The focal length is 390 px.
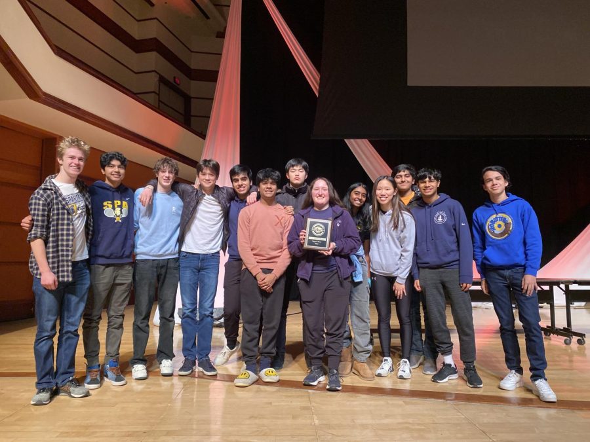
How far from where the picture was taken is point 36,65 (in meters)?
3.79

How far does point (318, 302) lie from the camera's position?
2354mm

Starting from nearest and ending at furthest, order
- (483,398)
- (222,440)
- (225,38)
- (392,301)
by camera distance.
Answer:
(222,440) → (483,398) → (225,38) → (392,301)

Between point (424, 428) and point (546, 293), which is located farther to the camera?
point (546, 293)

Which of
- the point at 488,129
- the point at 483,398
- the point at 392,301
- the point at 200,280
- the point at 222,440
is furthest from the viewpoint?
the point at 392,301

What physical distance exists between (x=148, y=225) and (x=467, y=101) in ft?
11.1

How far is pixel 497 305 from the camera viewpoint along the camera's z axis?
2336 mm

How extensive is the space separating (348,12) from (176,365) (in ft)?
12.7

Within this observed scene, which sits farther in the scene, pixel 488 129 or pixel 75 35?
pixel 75 35

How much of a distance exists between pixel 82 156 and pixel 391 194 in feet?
6.10

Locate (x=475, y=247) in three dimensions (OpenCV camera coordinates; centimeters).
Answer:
(112, 16, 244)

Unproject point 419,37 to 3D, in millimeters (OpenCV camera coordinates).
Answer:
(1333, -1959, 4180)

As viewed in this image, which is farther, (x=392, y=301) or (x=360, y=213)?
(x=392, y=301)

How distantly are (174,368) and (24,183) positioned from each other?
3.65m

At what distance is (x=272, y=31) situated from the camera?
216 inches

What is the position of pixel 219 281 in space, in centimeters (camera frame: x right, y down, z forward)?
(-89, 71, 460)

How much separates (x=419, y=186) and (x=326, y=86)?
2.11m

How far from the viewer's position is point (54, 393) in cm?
213

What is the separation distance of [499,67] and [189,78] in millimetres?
6369

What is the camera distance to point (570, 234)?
6.00 m

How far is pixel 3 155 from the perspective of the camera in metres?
4.59

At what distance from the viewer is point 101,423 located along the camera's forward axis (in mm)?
1792

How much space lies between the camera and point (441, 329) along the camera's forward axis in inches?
96.5
